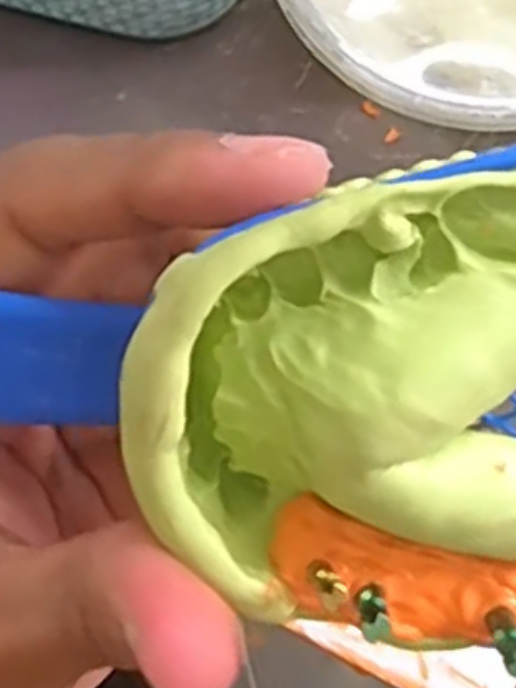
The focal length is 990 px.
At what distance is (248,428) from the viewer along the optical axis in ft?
0.424

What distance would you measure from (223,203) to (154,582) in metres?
0.046

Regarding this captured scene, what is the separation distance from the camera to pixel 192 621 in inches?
4.75

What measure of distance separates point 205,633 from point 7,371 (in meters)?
0.051

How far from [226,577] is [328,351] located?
0.103 ft

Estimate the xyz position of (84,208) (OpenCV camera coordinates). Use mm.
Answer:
(-23, -18, 130)

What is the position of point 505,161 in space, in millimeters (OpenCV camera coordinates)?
(29, -21, 114)

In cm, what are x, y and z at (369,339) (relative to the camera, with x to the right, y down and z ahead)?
(1.3, -0.1, 11.7)

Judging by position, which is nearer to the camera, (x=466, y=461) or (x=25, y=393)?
(x=466, y=461)

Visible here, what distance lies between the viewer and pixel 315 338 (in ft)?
0.400

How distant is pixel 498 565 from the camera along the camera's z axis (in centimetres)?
13.1

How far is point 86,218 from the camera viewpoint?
13.2 cm

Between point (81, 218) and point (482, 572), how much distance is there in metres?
0.071

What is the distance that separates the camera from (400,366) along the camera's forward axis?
0.114m

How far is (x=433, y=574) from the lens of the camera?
0.131 metres

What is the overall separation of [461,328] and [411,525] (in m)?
0.024

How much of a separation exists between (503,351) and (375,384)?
1.6 cm

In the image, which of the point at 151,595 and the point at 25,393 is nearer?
the point at 151,595

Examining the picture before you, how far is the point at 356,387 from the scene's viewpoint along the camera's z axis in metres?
0.115

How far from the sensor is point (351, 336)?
0.119 meters
